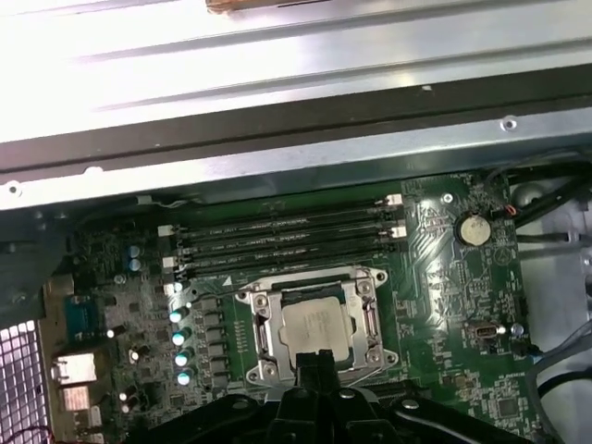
1. Please identify which of the surface at (185, 284) and the surface at (399, 130) is nearest the camera.
The surface at (399, 130) sits closer.
2. Please identify which of the surface at (459, 135) and the cpu cover @ (314, 289) is nearest the camera.
The surface at (459, 135) sits closer.
3. How far off is the cpu cover @ (314, 289) from the surface at (329, 87)?
15.0 centimeters or so.
4. Distance from the surface at (459, 135) to the surface at (185, 284)?
It's about 20.0 centimeters.
5. From where this photo was taken, how far away is the surface at (394, 365)?
The surface at (394, 365) sits about 24.7 centimeters away.
6. How far away from the viewer does the surface at (154, 235) sit?
Depth: 24.9 centimeters.
7. How far away from the viewer does the surface at (228, 198) sit?
Depth: 24.7 centimeters.
8. What distance is the surface at (329, 87) from the camera at?
The depth is 27.4 centimeters.
